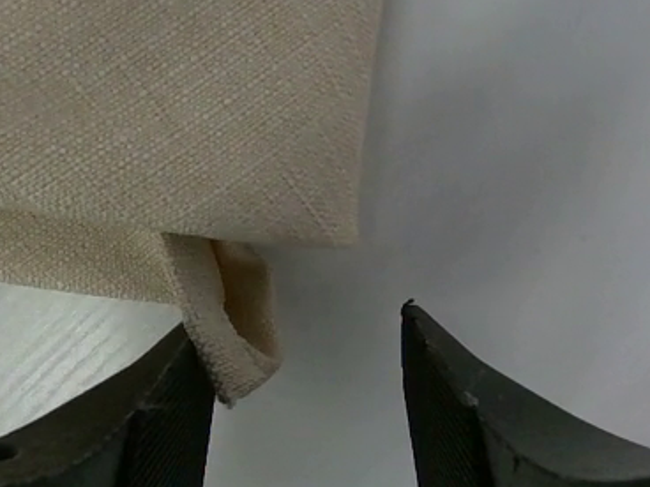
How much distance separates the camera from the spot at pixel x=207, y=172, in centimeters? 11.9 centimeters
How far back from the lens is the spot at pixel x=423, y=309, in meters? 0.144 meters
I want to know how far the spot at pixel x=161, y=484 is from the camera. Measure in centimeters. 9.6 centimeters
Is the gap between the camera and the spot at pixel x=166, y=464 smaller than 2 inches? no
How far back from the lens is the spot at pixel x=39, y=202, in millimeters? 113 millimeters
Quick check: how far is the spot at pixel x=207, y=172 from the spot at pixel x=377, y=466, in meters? 0.084 meters
